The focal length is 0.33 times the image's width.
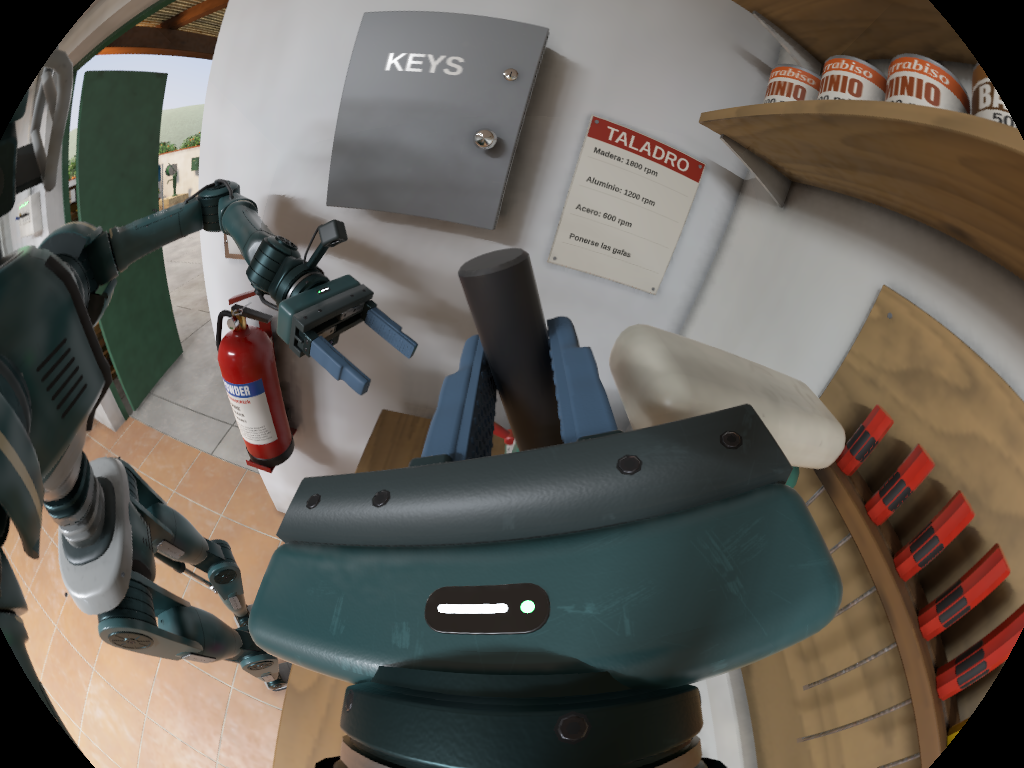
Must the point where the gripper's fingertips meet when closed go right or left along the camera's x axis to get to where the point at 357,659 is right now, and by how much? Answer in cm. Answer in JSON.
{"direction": "left", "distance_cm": 2.9}

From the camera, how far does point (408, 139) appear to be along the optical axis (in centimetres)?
41.5

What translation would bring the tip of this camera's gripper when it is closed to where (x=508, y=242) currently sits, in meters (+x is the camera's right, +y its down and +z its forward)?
(-0.011, -0.249, 0.455)

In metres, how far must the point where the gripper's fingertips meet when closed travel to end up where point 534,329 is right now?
0.033

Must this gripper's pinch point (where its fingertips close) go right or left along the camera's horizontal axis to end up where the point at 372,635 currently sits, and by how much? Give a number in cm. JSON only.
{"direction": "left", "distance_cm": 2.6}

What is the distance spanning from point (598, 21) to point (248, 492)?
2.022 meters

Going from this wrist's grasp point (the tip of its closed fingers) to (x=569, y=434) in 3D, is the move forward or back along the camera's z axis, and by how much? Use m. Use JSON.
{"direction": "back", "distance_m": 0.065}

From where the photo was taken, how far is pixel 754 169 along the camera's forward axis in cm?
36.9

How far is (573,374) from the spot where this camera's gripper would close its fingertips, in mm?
51

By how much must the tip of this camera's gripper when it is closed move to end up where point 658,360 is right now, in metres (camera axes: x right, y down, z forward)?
(0.083, 0.003, 0.040)

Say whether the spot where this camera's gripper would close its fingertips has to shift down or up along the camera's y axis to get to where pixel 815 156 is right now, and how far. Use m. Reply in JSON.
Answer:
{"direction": "up", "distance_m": 0.257}

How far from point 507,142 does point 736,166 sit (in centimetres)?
46.4

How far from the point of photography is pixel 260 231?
33.7 cm

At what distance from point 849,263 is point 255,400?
3.709 feet

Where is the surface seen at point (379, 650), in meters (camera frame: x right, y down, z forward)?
(-0.020, 0.041, 0.038)

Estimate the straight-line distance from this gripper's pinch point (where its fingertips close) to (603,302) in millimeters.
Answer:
575

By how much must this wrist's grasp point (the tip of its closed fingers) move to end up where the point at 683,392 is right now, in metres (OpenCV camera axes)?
(0.089, 0.022, 0.019)

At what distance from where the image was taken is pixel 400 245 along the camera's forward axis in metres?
0.606

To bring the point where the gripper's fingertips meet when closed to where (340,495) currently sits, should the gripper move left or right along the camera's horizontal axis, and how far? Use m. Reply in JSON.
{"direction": "left", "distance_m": 0.044}

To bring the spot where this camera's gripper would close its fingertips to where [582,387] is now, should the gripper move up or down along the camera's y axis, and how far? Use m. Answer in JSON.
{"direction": "down", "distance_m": 0.018}
